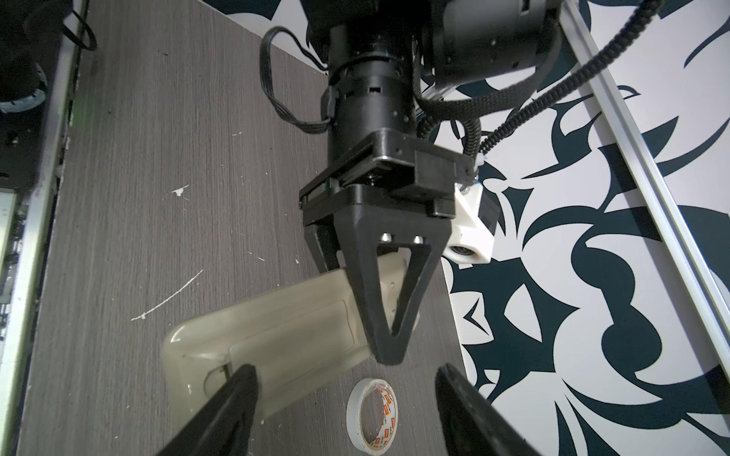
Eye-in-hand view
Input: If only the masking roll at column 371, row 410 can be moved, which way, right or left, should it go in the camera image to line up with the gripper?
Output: left
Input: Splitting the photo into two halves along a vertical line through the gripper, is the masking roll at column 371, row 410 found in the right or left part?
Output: right
